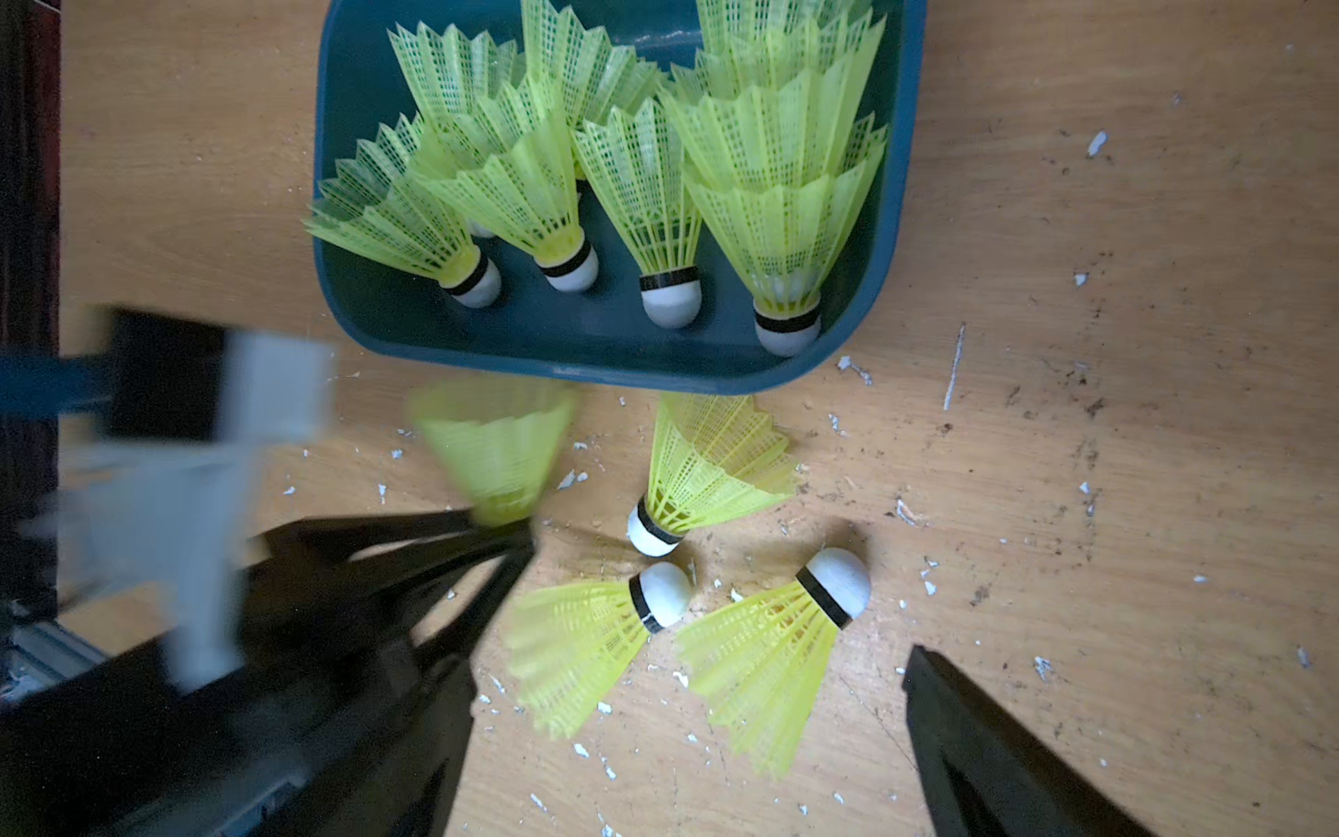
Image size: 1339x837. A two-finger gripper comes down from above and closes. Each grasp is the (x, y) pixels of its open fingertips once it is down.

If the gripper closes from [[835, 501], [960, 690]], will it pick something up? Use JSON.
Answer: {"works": false, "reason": "slips"}

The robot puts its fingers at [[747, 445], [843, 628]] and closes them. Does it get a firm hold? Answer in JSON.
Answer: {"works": false, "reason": "finger_hits_object"}

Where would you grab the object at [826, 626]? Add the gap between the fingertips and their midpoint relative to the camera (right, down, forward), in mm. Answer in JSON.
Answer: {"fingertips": [[728, 550], [836, 745]], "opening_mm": 86, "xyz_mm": [47, 93, 203]}

